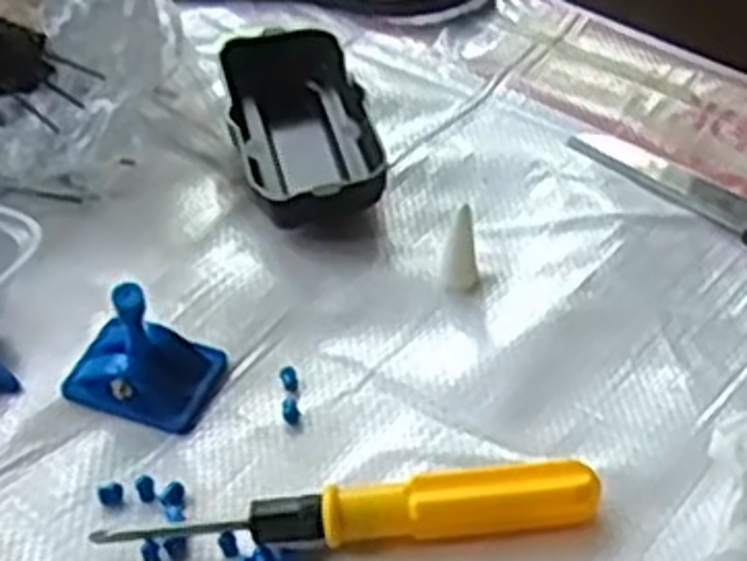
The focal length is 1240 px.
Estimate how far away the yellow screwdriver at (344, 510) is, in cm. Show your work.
Edge pixels: (91, 542), (600, 490)
Physical span across the view ~ 15.0 cm
Apparent span = sqrt((600 - 91)**2 + (542 - 490)**2) = 512 px
Distance from the camera = focal length * physical span / apparent span = 1240 * 15.0 / 512 = 36.3 cm
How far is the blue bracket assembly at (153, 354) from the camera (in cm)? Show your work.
Edge pixels: (94, 338), (211, 400)
Physical span across the view ~ 4.2 cm
Apparent span = sqrt((211 - 94)**2 + (400 - 338)**2) = 132 px
Distance from the camera = focal length * physical span / apparent span = 1240 * 4.2 / 132 = 39.5 cm
